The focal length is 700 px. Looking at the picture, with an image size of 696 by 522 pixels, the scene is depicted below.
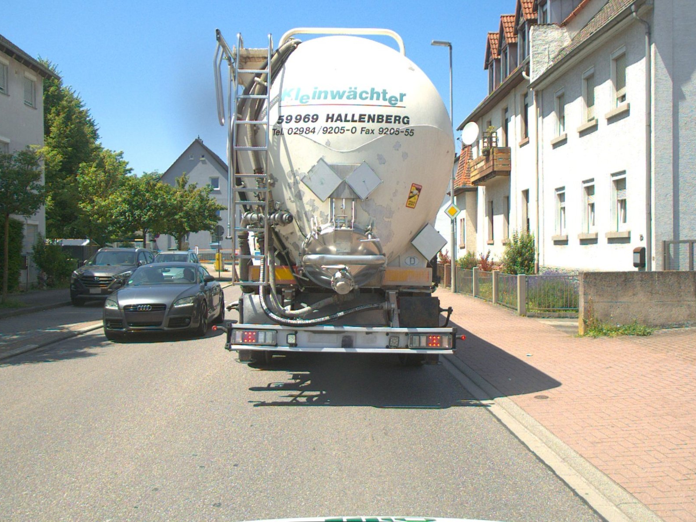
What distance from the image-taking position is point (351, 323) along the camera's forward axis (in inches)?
289

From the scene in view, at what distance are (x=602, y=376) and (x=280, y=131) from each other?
4654mm

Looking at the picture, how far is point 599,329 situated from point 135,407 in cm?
789

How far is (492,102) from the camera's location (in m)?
29.8

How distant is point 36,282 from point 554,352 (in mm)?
23312

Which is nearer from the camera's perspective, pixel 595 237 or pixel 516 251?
pixel 595 237

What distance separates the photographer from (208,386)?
7980 millimetres

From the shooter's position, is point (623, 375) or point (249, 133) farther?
point (623, 375)

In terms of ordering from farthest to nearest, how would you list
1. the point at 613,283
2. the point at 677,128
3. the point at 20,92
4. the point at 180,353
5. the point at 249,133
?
the point at 20,92 > the point at 677,128 > the point at 613,283 > the point at 180,353 > the point at 249,133

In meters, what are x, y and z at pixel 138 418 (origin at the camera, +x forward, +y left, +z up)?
(6.49, 1.94, -1.38)

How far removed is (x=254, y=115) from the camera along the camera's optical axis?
23.4 feet

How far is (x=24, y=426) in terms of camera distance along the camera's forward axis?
638cm

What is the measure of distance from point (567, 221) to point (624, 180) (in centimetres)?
384

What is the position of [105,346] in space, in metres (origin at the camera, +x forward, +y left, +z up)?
(12.08, 4.19, -1.40)

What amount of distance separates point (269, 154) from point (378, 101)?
1.20 meters

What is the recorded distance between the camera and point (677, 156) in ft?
51.7

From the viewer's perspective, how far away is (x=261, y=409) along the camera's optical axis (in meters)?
6.88

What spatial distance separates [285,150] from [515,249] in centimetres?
1878

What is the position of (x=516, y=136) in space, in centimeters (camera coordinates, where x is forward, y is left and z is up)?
(2694, -648, 454)

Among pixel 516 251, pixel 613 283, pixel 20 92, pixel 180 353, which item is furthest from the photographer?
pixel 20 92

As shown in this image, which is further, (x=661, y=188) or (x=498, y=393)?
(x=661, y=188)

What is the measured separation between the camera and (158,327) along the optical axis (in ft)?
42.2

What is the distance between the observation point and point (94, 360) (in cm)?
1049
